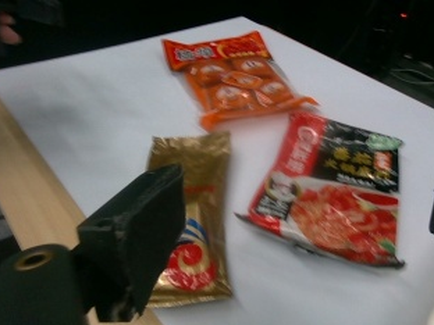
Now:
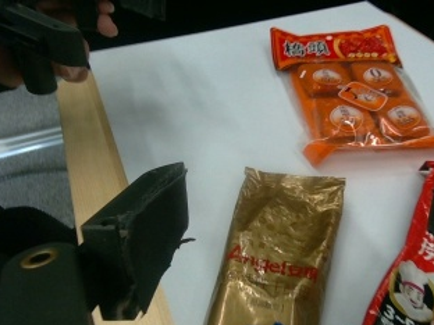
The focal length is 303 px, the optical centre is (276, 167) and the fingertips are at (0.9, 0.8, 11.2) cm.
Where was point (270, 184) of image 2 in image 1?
[175, 145]
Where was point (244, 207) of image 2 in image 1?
[154, 160]
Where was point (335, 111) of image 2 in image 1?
[220, 91]
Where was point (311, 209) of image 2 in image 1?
[208, 155]
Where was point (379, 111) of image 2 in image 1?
[254, 88]
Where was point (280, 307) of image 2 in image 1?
[190, 210]
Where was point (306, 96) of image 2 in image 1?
[198, 86]
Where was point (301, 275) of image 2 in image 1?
[202, 191]
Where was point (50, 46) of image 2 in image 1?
out of view
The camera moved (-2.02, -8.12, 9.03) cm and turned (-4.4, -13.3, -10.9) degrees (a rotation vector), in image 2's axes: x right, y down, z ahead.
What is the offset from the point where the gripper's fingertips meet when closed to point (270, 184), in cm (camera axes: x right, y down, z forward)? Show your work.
Match in image 1: (175, 145)
Lens distortion: small
With the camera's turn undone = (175, 145) rotated by (4.4, 13.3, 10.9) degrees = (256, 111)
Shift in y = 111 − 184 = -73 px
Pixels from centre = 111 − 167 = -56 px
Depth = (focal length × move down − pixels from centre × move ahead) ÷ shift = (303 × (-8.12) − (-56) × 9.03) ÷ (-73) = (-2460.36 − (-505.68)) ÷ (-73) = -1954.68 ÷ (-73) = 26.8 cm
Right of the camera = (x − centre x) × depth ÷ focal length = (270 − 276) × 26.8 ÷ 303 = -0.5 cm
Down from the camera = (y − centre y) × depth ÷ focal length = (184 − 167) × 26.8 ÷ 303 = 1.5 cm
Offset = (right, down, depth) − fingertips = (-0.5, 1.5, 26.8) − (0.9, 0.8, 11.2) = (-1.4, 0.7, 15.6) cm
If I closed now, would that point be between the fingertips? no
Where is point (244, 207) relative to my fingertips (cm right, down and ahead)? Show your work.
Match in image 1: (154, 160)
Lens distortion: small
With the camera's turn undone = (154, 160) rotated by (4.4, 13.3, 10.9) degrees = (234, 123)
Shift in y = 123 − 207 = -84 px
Pixels from centre = 123 − 167 = -44 px
Depth = (focal length × move down − pixels from centre × move ahead) ÷ shift = (303 × (-8.12) − (-44) × 9.03) ÷ (-84) = (-2460.36 − (-397.32)) ÷ (-84) = -2063.04 ÷ (-84) = 24.6 cm
Right of the camera = (x − centre x) × depth ÷ focal length = (244 − 276) × 24.6 ÷ 303 = -2.6 cm
Down from the camera = (y − centre y) × depth ÷ focal length = (207 − 167) × 24.6 ÷ 303 = 3.2 cm
Offset = (right, down, depth) − fingertips = (-2.6, 3.2, 24.6) − (0.9, 0.8, 11.2) = (-3.5, 2.4, 13.4) cm
If I closed now, would that point be between the fingertips? no
